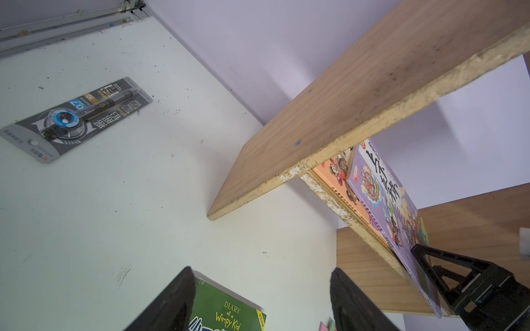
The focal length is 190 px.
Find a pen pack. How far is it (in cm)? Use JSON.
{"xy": [48, 133], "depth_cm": 23.6}
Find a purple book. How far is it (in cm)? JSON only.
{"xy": [381, 194], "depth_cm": 28.4}
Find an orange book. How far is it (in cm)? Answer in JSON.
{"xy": [332, 171], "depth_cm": 21.1}
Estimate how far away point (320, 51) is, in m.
0.416
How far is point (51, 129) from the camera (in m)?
0.239
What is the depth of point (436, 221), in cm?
40.6
